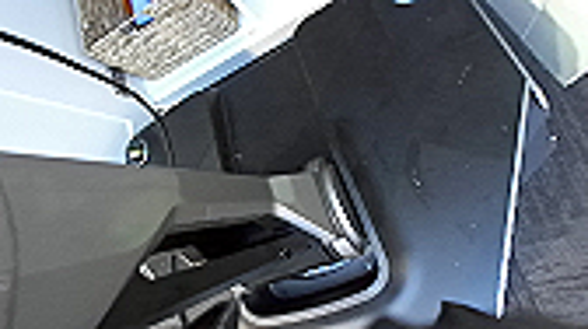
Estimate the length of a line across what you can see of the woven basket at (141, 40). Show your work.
Actual size ≈ 30.9 cm
Endpoints: (85, 40), (222, 40)
Size in pixels = 222 - 85 = 137 px
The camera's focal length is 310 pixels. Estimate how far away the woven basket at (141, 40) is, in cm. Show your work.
Depth = focal length * actual size / size in pixels = 310 * 30.9 / 137 = 69.9 cm
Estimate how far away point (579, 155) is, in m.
0.54
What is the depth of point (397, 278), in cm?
36.0
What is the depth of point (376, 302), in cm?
36.5
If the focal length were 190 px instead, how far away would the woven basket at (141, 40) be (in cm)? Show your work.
Depth = focal length * actual size / size in pixels = 190 * 30.9 / 137 = 42.9 cm
